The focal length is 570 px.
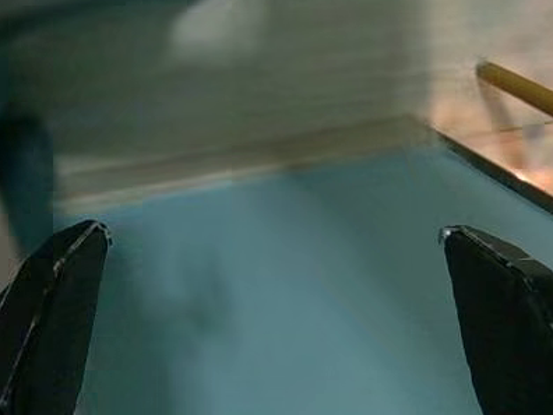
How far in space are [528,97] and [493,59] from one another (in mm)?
102

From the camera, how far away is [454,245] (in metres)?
0.112

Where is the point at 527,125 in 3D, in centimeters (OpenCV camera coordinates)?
(34.4, -11.5, 80.3)

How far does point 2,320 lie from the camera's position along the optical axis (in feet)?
0.244

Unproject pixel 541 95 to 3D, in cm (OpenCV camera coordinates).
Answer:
(29.8, -12.7, 65.6)

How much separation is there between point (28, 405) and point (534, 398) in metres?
0.068

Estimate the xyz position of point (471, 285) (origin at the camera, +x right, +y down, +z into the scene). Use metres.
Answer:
(0.034, 0.014, 0.105)

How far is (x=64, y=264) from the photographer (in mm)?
87

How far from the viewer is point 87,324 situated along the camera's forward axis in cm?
10.0

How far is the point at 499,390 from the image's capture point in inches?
3.69

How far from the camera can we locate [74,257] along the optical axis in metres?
0.090

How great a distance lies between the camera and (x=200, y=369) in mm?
361

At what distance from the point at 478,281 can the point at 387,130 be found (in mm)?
680

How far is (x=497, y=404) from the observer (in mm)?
94

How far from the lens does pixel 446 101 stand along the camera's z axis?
2.499 ft

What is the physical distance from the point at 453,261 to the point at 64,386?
2.86 inches

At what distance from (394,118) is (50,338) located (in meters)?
0.726
